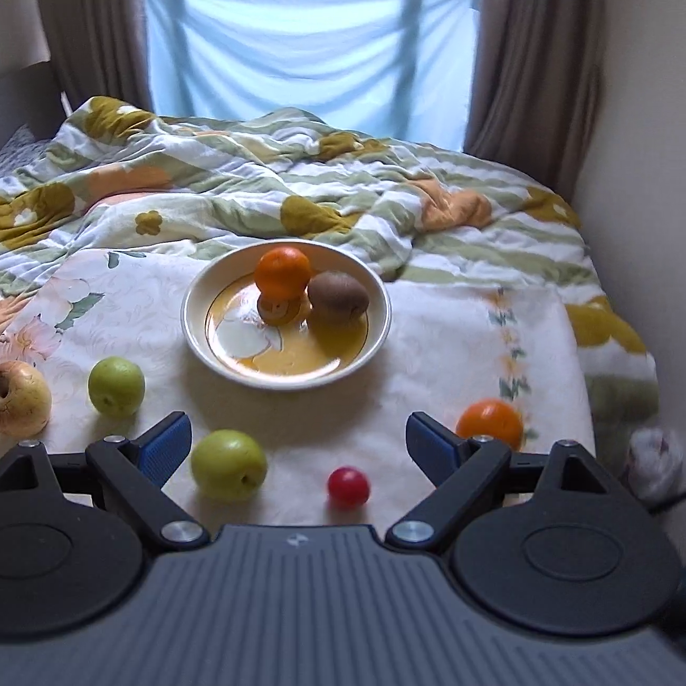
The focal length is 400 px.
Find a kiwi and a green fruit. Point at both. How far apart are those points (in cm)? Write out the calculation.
Kiwi: at (339, 298), depth ≈ 35.5 cm
Green fruit: at (116, 382), depth ≈ 28.7 cm
Offset in the image plane ≈ 19.4 cm
Depth offset = 35.5 − 28.7 = 6.8 cm
Total distance = √(offset in the image plane² + depth offset²) = √(19.4² + 6.8²) = 20.6 cm
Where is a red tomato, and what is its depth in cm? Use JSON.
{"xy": [348, 484], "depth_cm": 25.4}
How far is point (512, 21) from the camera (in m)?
0.81
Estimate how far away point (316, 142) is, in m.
1.07
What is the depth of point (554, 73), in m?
0.88
